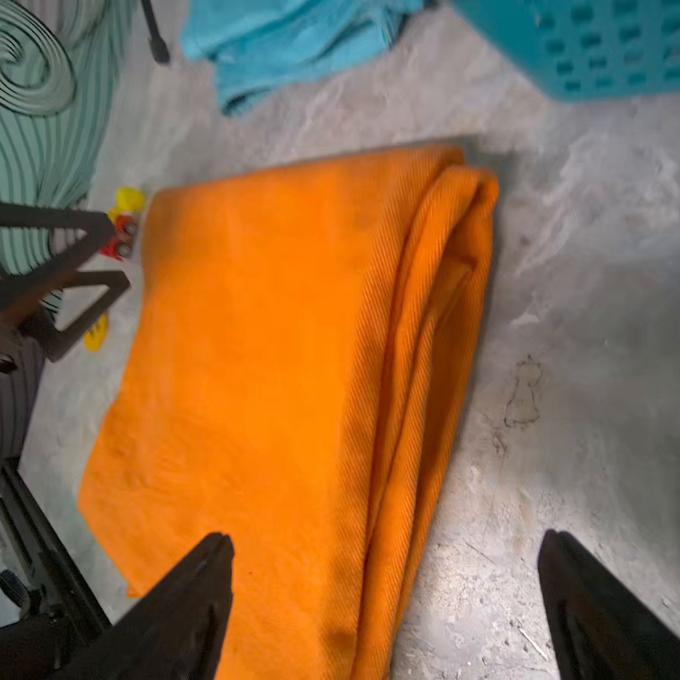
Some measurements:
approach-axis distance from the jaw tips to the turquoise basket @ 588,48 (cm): 9
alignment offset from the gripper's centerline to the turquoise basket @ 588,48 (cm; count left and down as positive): -7, -11
